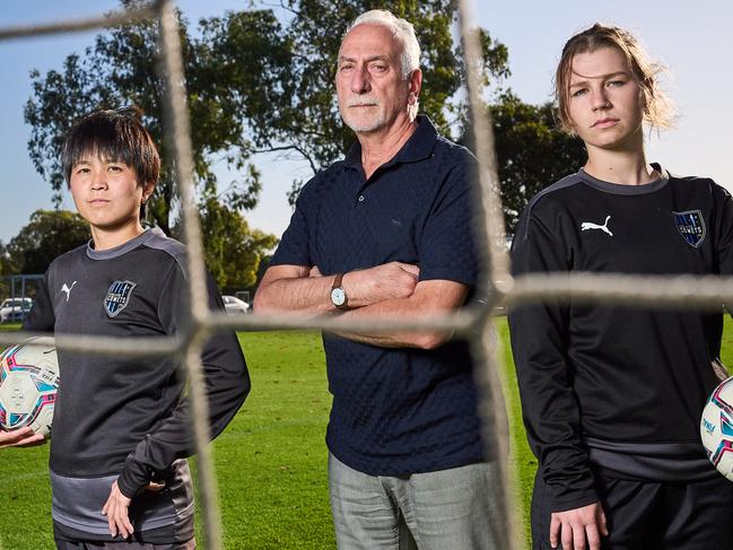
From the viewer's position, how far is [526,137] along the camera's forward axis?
7.59 m

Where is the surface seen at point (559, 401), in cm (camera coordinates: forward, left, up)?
(88, -19, -12)

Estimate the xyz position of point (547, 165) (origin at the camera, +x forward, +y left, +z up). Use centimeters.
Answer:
(705, -139, 84)

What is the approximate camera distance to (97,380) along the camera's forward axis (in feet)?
3.28

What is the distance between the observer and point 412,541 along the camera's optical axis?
1.06 meters

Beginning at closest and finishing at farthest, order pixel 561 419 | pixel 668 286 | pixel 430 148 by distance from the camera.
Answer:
pixel 668 286 → pixel 561 419 → pixel 430 148

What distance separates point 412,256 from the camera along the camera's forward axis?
1020 millimetres

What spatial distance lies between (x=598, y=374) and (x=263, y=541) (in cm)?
154

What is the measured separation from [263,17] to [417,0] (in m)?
1.56

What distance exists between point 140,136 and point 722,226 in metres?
0.65

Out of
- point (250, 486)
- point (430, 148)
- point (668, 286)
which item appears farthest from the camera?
point (250, 486)

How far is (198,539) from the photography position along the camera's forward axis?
7.46 ft

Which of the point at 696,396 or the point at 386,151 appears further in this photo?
the point at 386,151

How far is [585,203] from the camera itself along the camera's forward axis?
2.96 feet

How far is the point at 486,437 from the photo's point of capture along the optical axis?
972 millimetres

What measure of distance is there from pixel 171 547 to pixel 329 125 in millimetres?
7287

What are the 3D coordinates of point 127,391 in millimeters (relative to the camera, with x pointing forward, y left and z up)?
(990, 258, -125)

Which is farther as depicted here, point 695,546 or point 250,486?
point 250,486

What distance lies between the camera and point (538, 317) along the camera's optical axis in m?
0.88

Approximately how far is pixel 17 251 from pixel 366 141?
10.7 m

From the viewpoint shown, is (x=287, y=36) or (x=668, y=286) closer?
(x=668, y=286)

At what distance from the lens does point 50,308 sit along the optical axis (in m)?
1.11

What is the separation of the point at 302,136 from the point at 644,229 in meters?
7.36
